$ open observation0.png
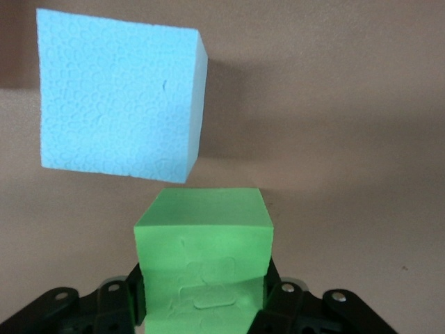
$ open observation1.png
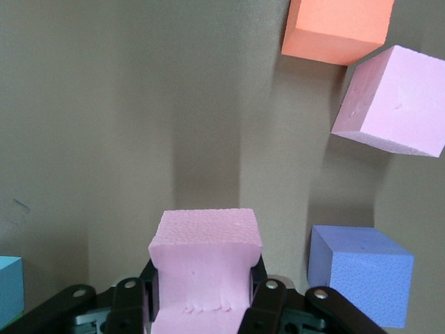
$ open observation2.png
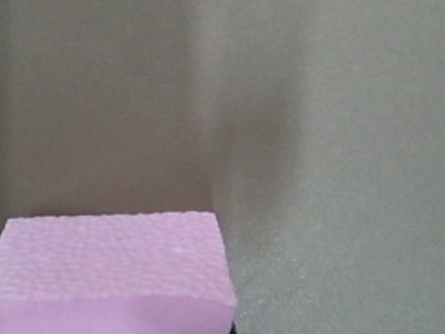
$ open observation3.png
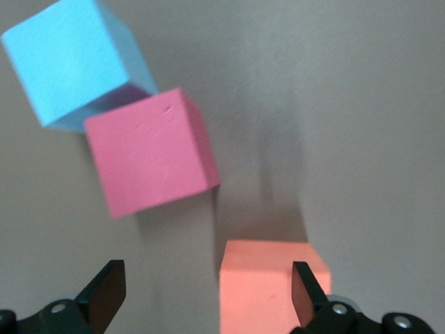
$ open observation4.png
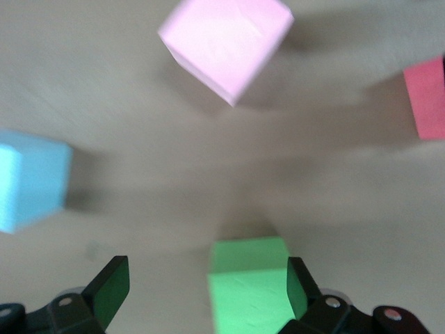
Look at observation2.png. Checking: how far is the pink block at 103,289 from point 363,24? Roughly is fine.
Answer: Approximately 10 cm
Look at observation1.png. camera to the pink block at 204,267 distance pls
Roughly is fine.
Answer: Approximately 13 cm
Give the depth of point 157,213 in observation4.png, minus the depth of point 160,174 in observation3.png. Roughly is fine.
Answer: 8 cm
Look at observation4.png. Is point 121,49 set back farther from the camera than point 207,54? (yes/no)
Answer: Yes
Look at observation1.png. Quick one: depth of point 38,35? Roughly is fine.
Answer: Approximately 25 cm
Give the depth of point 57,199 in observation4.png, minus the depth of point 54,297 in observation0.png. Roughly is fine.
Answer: 14 cm
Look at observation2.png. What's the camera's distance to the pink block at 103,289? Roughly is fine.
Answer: Approximately 13 cm
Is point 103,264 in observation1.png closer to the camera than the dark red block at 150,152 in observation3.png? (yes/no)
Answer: No
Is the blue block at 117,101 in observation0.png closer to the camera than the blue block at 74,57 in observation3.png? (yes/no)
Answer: Yes
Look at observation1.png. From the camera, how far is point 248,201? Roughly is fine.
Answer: Approximately 26 cm
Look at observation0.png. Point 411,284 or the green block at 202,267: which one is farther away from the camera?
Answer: Point 411,284
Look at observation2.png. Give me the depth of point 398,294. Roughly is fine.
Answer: Approximately 19 cm
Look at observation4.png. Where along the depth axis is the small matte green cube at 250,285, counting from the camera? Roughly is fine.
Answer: Approximately 19 cm
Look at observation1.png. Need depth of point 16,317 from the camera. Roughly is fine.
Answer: Approximately 28 cm
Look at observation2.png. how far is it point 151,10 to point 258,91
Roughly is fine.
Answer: Approximately 4 cm
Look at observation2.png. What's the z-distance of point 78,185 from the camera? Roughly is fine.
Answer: Approximately 18 cm
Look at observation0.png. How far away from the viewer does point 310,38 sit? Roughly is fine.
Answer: Approximately 15 cm
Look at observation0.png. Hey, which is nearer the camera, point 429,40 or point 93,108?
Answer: Point 93,108
